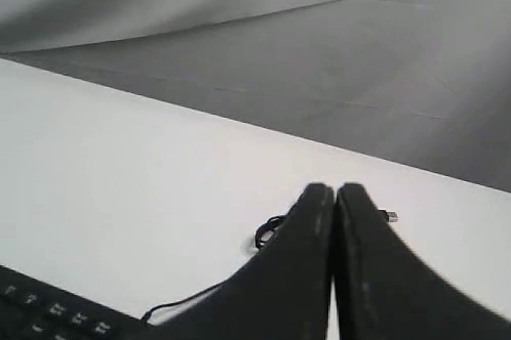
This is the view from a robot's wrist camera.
Prompt: What left-right shift would put the TCP in line with the keyboard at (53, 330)? (in centimetres)
Response: 18.1 centimeters left

Prompt: How big a vertical shift, in the gripper frame, aims the gripper at the keyboard? (in centimetres)
Response: 18.5 centimeters down

Prompt: The keyboard — how far ahead of the fingertips along the approach axis? (in centimetres)
Response: around 16.6 centimeters

